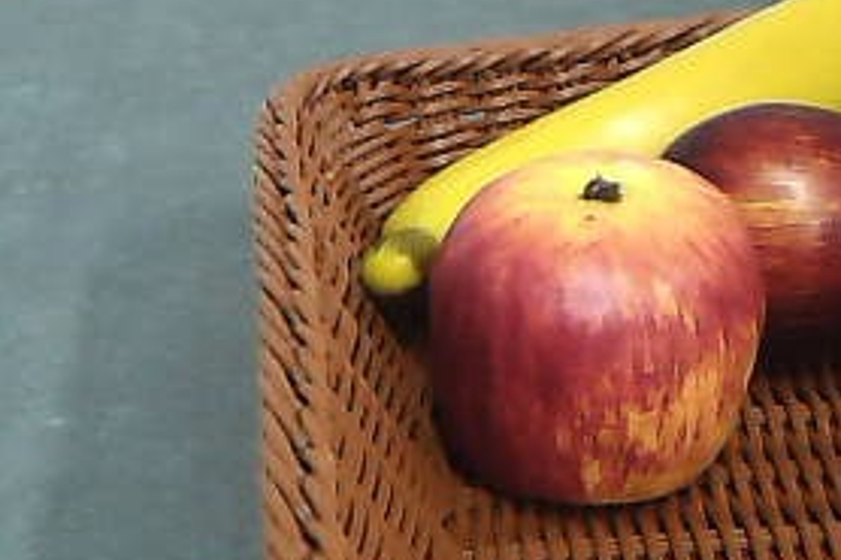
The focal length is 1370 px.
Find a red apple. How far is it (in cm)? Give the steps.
Location: (597, 286)
Edge pixels: (597, 152), (597, 500)
Size in pixels = 500 − 152 = 348 px
Actual size ≈ 7.4 cm
Depth = focal length × actual size ÷ size in pixels = 1370 × 7.4 ÷ 348 = 29.1 cm
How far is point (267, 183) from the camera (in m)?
0.34
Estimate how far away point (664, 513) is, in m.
0.30
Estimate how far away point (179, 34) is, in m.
0.63
